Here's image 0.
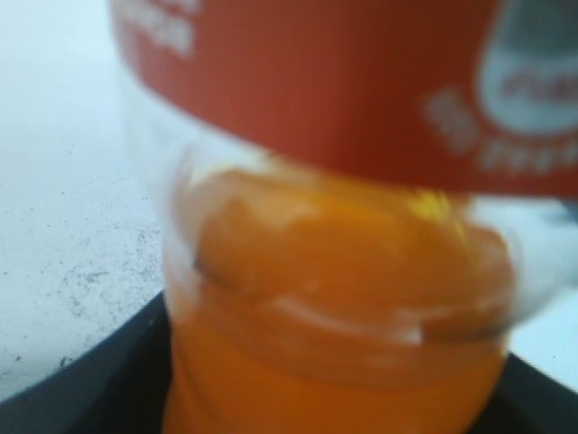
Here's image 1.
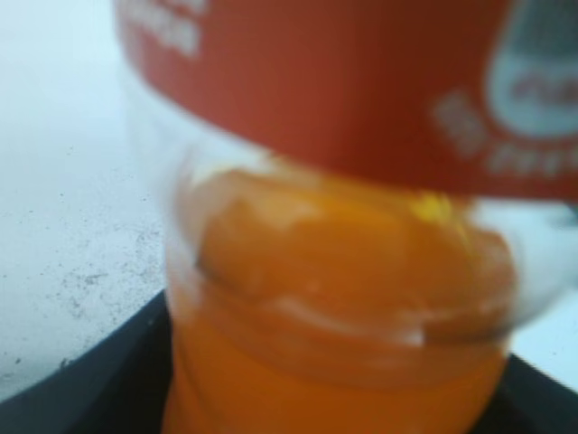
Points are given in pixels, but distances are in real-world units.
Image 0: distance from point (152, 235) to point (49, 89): 11.6 cm
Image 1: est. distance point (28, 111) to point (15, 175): 4.8 cm
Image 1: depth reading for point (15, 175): 17.4 cm
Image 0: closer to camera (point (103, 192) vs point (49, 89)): Point (103, 192)
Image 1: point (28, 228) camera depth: 15.4 cm
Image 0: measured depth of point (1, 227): 15.2 cm
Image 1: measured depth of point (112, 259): 14.6 cm
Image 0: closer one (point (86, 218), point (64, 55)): Point (86, 218)
